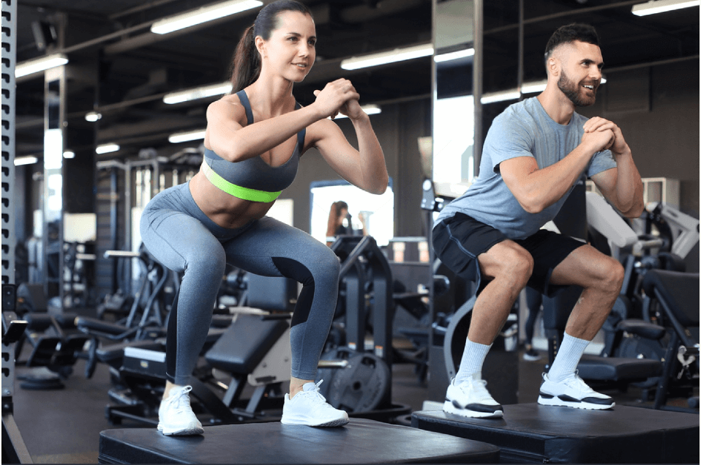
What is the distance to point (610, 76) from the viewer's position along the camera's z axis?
25.3ft

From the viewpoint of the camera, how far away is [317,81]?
8.86 feet

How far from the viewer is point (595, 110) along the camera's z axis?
755cm

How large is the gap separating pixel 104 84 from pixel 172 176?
2.01 m

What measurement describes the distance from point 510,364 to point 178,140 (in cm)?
859

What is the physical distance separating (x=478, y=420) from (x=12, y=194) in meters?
1.67

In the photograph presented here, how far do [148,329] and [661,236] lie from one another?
147 inches

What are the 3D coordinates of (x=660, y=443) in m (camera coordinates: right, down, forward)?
(0.87, 0.59, 2.05)

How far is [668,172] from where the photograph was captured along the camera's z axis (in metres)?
7.26

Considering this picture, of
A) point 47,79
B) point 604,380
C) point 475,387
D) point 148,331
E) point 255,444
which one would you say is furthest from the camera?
point 47,79

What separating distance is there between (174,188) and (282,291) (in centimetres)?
171

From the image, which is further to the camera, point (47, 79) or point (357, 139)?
point (47, 79)

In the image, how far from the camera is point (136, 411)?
382 cm

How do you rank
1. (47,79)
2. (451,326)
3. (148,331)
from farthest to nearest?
(47,79) → (148,331) → (451,326)

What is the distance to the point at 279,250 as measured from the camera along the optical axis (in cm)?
195

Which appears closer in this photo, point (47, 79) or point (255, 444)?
point (255, 444)

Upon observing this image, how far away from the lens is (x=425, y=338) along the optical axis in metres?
5.52

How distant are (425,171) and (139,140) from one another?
197 inches

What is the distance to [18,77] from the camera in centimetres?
1082

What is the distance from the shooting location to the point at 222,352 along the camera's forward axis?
374cm

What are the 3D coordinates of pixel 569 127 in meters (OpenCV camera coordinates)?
(0.71, -0.34, 2.34)

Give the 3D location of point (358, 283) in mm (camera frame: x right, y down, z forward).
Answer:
(49, 301, 4281)

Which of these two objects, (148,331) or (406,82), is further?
(406,82)
